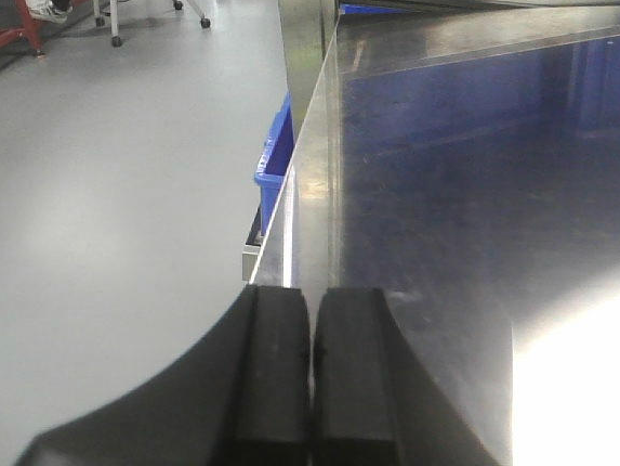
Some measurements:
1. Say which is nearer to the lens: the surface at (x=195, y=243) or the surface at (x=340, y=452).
the surface at (x=340, y=452)
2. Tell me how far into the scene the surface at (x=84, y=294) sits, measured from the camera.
1.48 m
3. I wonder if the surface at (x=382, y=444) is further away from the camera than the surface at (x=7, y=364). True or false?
false
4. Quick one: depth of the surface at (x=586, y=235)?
0.21 m
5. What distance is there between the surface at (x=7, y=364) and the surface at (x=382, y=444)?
1.51 m
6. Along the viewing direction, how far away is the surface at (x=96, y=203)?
1.52 m
